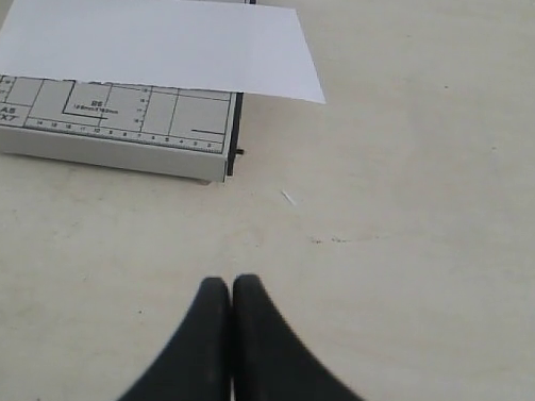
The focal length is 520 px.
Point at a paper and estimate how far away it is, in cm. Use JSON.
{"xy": [62, 35], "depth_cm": 42.5}
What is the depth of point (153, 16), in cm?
44.5
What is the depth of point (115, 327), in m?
0.33
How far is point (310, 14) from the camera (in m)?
0.52
